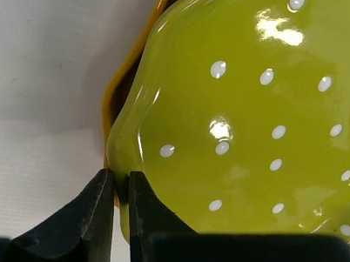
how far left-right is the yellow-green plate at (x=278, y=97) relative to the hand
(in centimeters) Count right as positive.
+7.2

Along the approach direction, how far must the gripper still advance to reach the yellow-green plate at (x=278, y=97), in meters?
0.032

